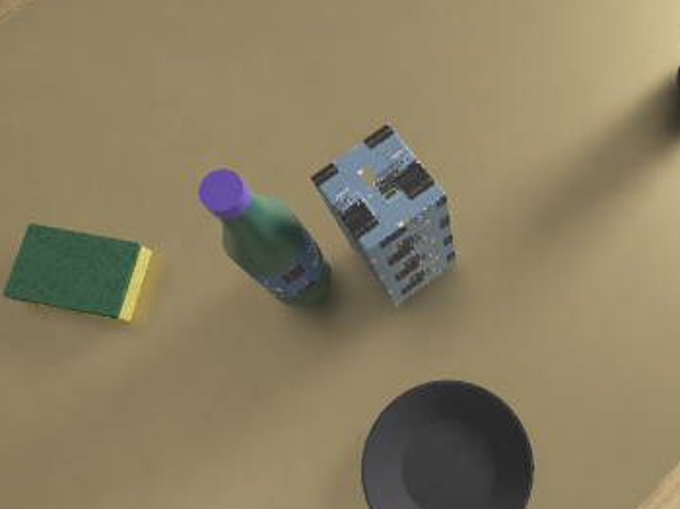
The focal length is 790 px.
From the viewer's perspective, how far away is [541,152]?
754mm

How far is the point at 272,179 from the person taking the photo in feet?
2.612

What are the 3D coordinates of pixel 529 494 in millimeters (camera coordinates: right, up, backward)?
(159, -201, -651)

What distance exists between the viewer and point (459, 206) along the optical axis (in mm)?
754

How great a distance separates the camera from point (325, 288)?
0.748 metres

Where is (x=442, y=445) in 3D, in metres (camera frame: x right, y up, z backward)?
(0.091, -0.168, -0.693)

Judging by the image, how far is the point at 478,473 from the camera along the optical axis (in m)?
0.680

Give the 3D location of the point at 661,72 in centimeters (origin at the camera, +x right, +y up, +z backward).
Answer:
(32.2, 18.2, -75.3)

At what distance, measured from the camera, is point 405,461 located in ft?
2.280

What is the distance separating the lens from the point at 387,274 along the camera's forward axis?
641 millimetres

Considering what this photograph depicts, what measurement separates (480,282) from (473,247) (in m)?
0.035

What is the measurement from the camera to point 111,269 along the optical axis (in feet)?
2.517

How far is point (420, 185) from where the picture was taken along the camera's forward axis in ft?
1.873
